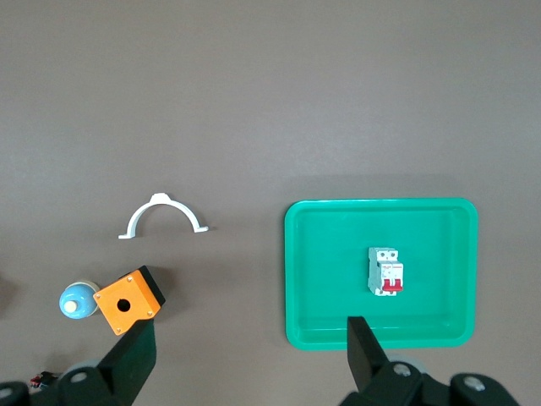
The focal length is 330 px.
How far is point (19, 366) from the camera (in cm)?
59.0
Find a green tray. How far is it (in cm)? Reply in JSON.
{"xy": [330, 236], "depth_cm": 58.2}
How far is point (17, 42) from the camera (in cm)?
54.5
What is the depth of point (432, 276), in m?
0.591
